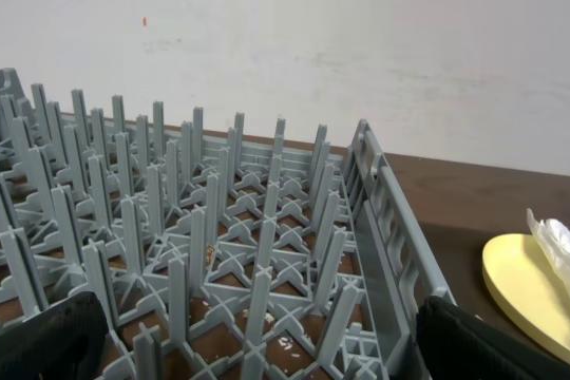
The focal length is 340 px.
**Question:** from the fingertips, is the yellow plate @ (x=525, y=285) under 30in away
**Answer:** Yes

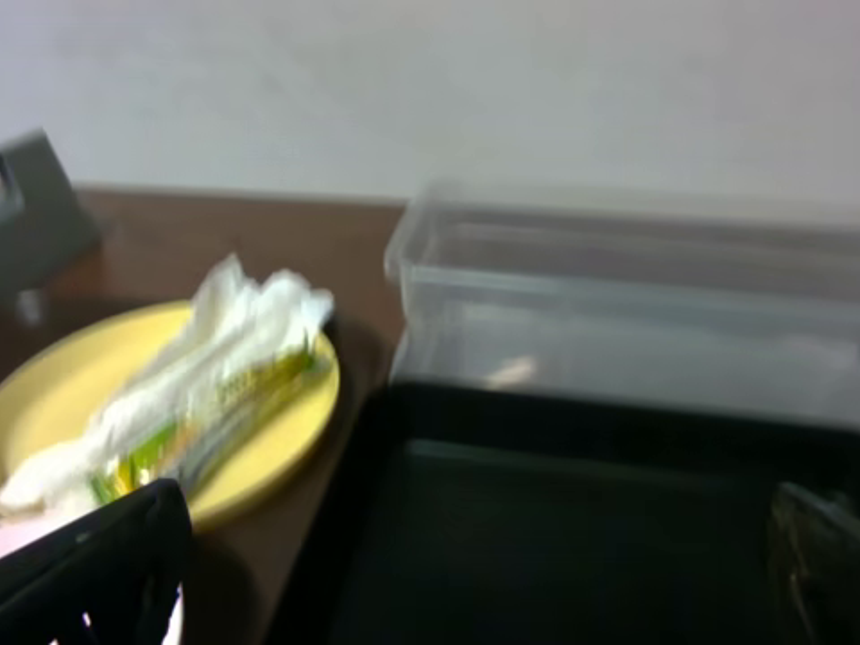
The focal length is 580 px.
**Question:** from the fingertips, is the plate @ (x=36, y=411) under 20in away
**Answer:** Yes

